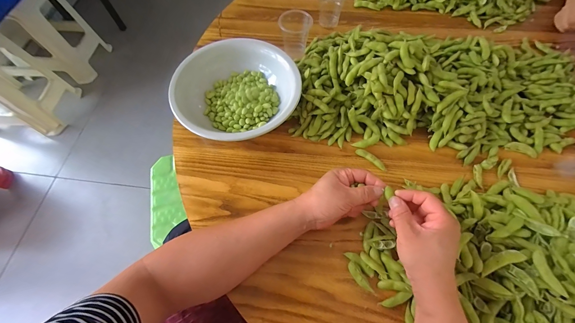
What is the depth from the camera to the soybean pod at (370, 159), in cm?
43.1
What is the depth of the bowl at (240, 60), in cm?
44.9
